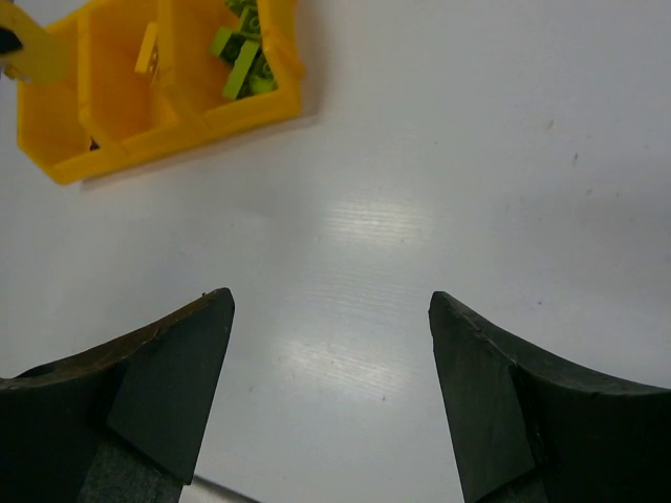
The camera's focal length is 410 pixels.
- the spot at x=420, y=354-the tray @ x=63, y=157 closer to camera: the spot at x=420, y=354
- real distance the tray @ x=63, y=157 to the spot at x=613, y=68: 62.0 cm
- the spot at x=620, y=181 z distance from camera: 32.2 cm
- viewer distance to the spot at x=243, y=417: 43.4 cm
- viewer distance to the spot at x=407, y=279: 38.0 cm
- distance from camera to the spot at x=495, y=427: 8.5 cm
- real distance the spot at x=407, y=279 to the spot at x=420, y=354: 6.9 cm
